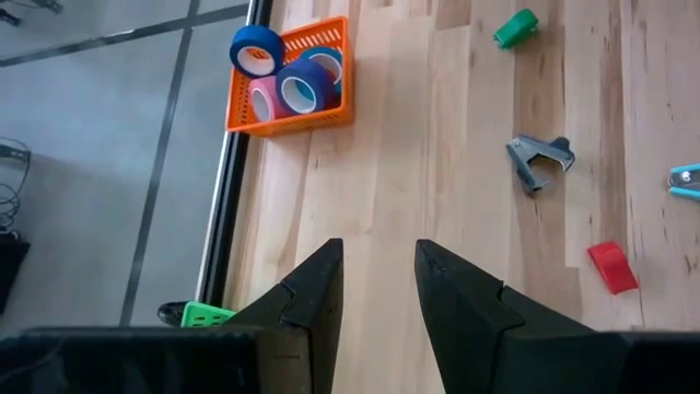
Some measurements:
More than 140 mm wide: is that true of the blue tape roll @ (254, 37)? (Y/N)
N
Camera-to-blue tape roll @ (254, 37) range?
389 mm
